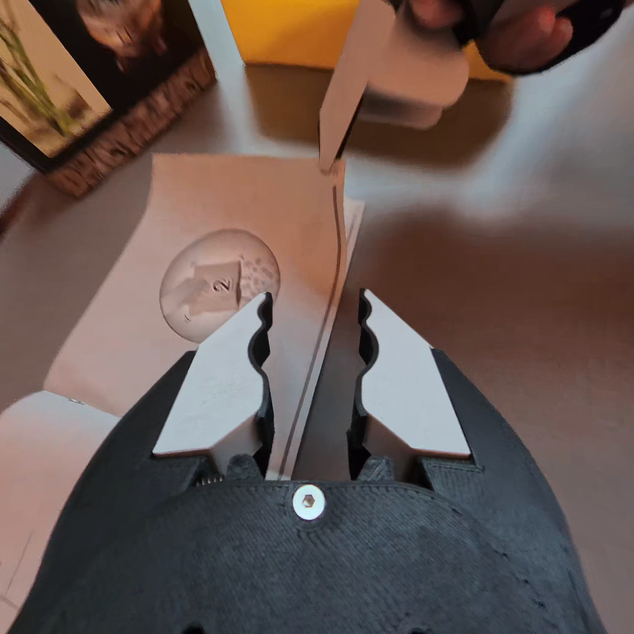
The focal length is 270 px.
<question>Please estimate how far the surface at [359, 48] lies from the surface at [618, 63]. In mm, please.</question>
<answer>roughly 298mm</answer>
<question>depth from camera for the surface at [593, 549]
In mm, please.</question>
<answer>roughly 123mm</answer>
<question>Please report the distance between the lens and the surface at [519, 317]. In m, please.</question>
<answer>roughly 0.165m</answer>
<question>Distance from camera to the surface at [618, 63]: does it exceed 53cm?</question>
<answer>no</answer>
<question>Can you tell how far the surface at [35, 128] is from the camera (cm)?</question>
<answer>roughly 19.3cm</answer>
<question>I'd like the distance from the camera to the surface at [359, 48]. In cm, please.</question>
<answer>roughly 11.4cm</answer>
